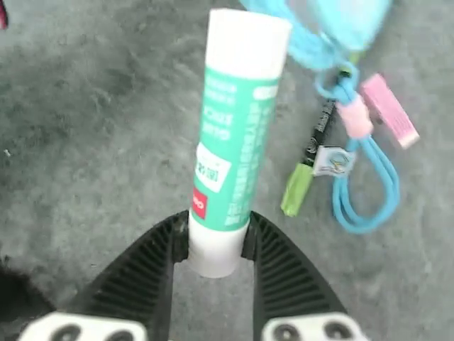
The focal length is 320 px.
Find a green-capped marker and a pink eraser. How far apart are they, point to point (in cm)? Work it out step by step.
Green-capped marker: pixel (310, 167), depth ≈ 24.4 cm
Pink eraser: pixel (388, 111), depth ≈ 24.8 cm
Offset across the image ≈ 7.5 cm
Depth offset = 24.8 − 24.4 = 0.4 cm
Total distance = √(offset across the image² + depth offset²) = √(7.5² + 0.4²) = 7.5 cm
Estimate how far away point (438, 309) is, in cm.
27.8
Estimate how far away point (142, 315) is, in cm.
8.1
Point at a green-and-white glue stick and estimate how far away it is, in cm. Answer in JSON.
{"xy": [232, 138], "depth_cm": 9.3}
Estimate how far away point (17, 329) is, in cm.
22.7
